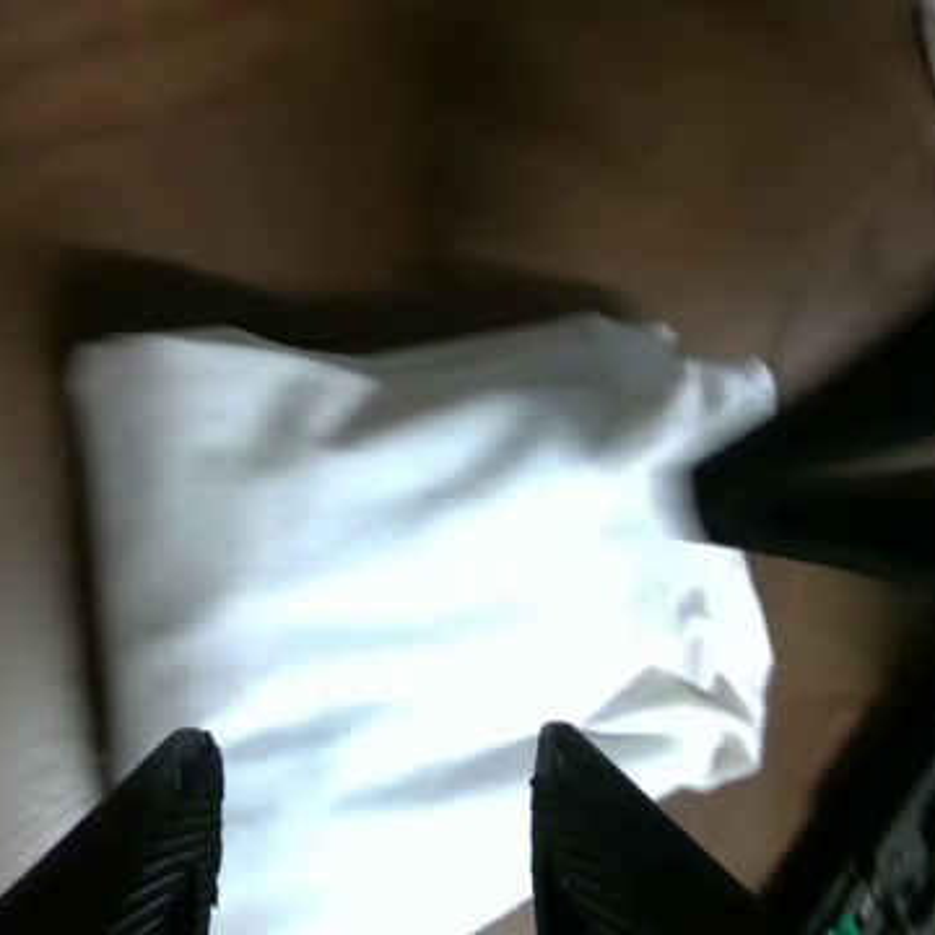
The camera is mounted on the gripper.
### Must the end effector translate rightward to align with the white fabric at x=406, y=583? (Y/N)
Y

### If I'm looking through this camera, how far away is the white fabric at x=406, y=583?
21.7 centimetres

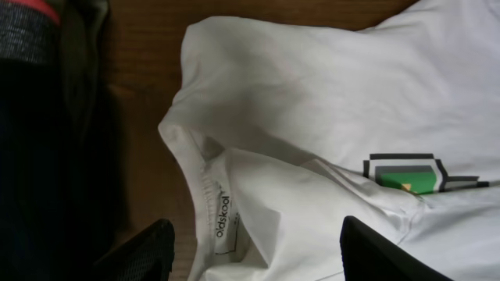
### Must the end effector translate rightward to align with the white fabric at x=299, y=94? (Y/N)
Y

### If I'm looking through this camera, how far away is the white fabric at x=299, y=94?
24.7 centimetres

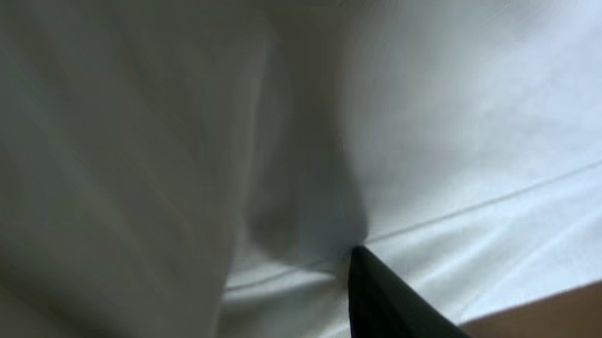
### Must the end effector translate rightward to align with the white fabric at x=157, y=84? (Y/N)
N

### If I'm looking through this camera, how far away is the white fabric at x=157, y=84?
7.7 centimetres

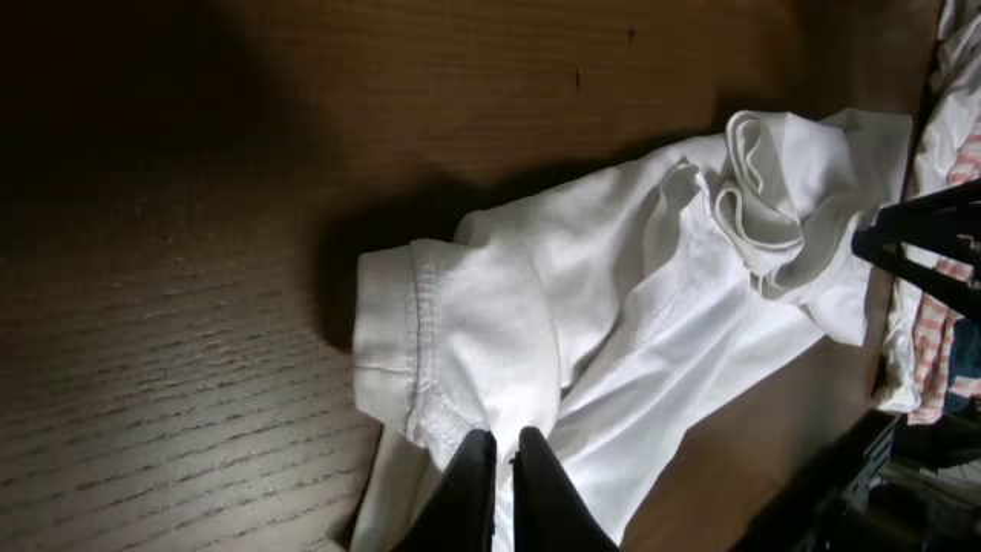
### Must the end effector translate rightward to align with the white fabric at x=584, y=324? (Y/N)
Y

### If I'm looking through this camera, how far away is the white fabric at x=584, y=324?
18.3 centimetres

